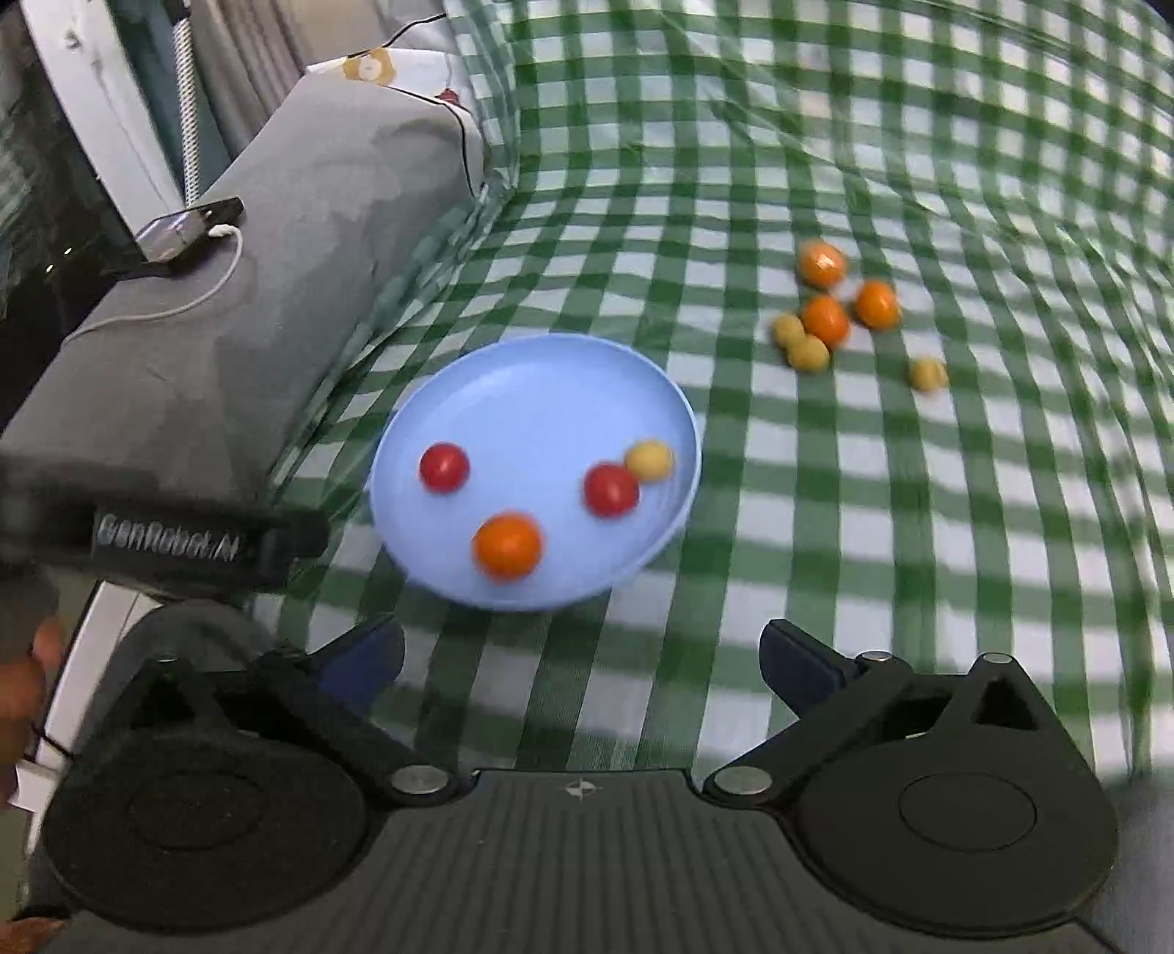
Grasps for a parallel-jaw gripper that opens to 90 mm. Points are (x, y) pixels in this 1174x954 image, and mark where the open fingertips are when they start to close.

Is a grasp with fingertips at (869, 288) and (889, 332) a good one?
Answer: Yes

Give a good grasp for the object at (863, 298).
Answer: [[842, 298], [910, 322]]

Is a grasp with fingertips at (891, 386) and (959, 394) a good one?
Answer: No

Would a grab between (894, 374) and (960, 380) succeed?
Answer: Yes

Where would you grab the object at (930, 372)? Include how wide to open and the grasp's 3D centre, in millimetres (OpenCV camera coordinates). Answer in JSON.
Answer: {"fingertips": [[897, 360], [956, 393]], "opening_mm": 50, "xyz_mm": [243, -82, 328]}

